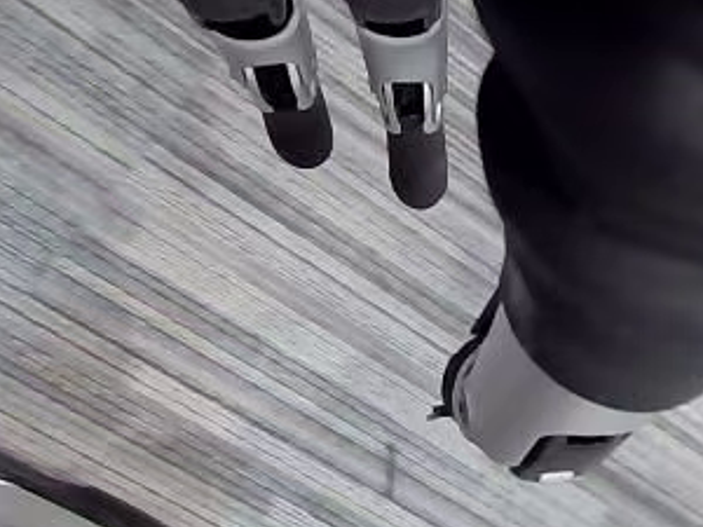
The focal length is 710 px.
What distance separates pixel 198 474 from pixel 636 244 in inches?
23.29

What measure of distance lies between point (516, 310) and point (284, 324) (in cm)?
54.3

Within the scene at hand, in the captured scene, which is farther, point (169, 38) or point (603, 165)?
point (169, 38)

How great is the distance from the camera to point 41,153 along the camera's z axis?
0.625 metres

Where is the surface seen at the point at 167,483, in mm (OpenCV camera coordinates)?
(-142, 178, 611)

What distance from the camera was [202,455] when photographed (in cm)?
61.6

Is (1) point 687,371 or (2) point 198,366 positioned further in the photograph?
(2) point 198,366

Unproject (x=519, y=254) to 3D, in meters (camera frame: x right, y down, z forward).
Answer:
(0.020, -0.001, 0.085)

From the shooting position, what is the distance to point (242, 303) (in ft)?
2.062

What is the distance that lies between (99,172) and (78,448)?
217 millimetres

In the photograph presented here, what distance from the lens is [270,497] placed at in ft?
2.035

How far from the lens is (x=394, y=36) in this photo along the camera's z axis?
6.28 inches

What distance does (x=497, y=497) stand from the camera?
650 millimetres

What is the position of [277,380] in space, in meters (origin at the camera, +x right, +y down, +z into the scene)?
(-0.059, 0.100, 0.627)

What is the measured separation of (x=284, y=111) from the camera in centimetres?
18.7

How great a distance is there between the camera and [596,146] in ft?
0.203

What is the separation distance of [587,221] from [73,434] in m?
0.599

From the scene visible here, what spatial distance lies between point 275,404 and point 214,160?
211 millimetres

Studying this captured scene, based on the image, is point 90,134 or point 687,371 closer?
point 687,371

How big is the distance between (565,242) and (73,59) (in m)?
0.629

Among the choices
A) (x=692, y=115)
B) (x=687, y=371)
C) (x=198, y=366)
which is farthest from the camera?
(x=198, y=366)

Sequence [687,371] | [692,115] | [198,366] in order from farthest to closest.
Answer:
1. [198,366]
2. [687,371]
3. [692,115]

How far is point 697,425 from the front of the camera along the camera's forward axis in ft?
2.244
